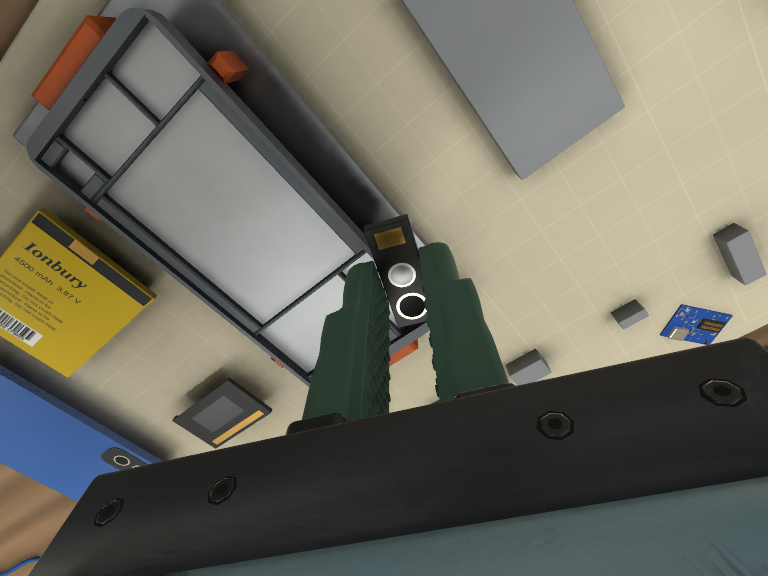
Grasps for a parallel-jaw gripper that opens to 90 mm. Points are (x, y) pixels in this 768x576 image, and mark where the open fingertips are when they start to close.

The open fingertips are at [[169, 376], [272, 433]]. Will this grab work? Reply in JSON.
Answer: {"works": true}

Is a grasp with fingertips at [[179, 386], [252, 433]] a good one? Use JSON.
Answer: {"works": true}

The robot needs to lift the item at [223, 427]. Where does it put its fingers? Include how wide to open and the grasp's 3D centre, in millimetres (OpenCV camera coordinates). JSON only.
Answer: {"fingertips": [[190, 378], [261, 428]], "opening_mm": 56, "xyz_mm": [-97, 72, 257]}

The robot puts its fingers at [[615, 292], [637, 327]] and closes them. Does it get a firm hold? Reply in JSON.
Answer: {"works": true}

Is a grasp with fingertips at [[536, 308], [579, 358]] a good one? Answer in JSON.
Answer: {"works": false, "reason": "misses"}

